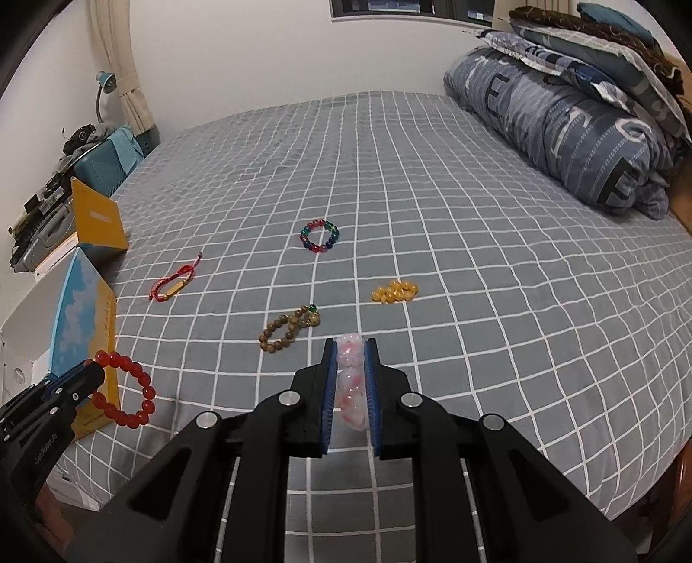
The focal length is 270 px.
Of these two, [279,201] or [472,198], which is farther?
[279,201]

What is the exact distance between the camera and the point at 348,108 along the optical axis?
0.850m

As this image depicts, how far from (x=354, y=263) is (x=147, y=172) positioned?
103.2 centimetres

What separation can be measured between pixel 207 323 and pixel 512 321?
34.4 centimetres

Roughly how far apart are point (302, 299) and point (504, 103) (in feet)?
2.502

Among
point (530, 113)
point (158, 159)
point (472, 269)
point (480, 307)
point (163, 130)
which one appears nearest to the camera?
point (480, 307)

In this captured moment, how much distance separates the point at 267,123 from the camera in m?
0.852

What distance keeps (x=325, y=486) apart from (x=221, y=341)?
18.4 centimetres

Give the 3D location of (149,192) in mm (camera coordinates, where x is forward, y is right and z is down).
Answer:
(650, -668, -294)

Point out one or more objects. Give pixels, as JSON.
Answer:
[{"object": "pale pink bead bracelet", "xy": [350, 390]}]

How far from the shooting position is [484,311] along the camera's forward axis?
26.1 centimetres

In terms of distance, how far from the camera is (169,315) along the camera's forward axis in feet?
0.952

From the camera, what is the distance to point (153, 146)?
0.984 metres

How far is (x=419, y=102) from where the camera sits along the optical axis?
2.765 feet

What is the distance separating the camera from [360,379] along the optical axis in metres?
0.108

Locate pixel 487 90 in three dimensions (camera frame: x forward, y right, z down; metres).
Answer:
(0.598, 0.422, -0.603)

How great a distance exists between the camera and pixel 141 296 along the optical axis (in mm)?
317

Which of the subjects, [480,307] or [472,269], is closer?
[480,307]
